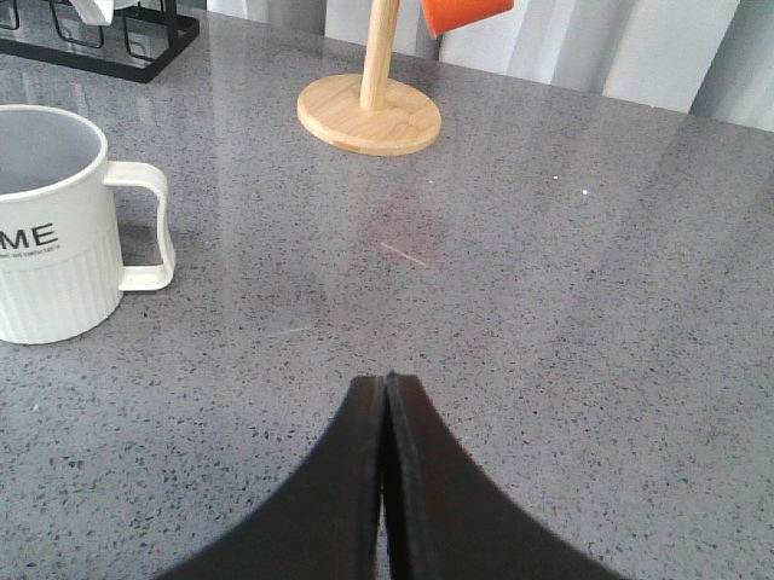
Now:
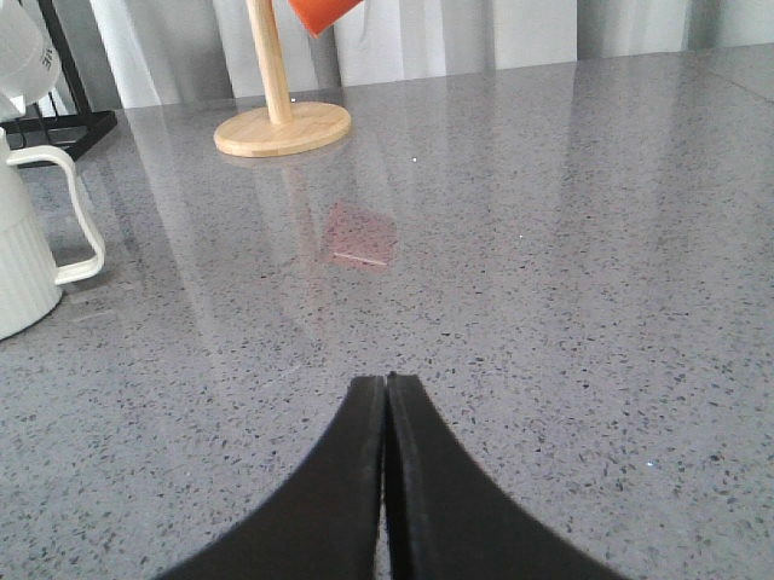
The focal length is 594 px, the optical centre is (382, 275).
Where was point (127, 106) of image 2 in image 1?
[211, 9]
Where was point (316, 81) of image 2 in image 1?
[414, 46]
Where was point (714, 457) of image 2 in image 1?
out of view
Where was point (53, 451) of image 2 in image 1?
[97, 518]
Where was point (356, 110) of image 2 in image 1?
[446, 105]
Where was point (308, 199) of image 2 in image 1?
[380, 235]
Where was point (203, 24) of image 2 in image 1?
out of view
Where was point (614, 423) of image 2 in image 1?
out of view
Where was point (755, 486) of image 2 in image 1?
out of view
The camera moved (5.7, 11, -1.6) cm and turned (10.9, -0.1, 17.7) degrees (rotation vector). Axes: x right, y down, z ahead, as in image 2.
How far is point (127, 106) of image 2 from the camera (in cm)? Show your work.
Match in image 1: (211, 9)
Lens distortion: small
Without the rotation = (211, 9) rotated by (-10.9, 0.1, -17.7) degrees = (169, 193)
Disparity in y = 193 − 106 = 87 px
Pixels from centre = 193 − 275 = -82 px
Depth = (focal length × move down − pixels from centre × move ahead) ÷ disparity = (594 × 11 − (-82) × (-1.6)) ÷ 87 = (6534 − 131.2) ÷ 87 = 6402.8 ÷ 87 = 73.6 cm
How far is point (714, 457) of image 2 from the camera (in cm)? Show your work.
Match in image 1: out of view, so can't triangulate
Depth ≈ 21.0 cm
